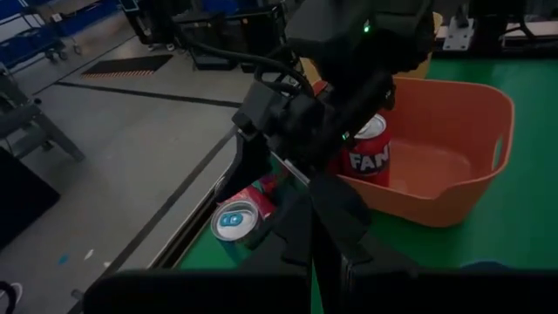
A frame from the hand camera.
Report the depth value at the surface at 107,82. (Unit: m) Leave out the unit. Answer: 3.47
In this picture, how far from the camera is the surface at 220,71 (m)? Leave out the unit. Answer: 2.97
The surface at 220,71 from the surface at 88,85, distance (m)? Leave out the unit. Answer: 1.90
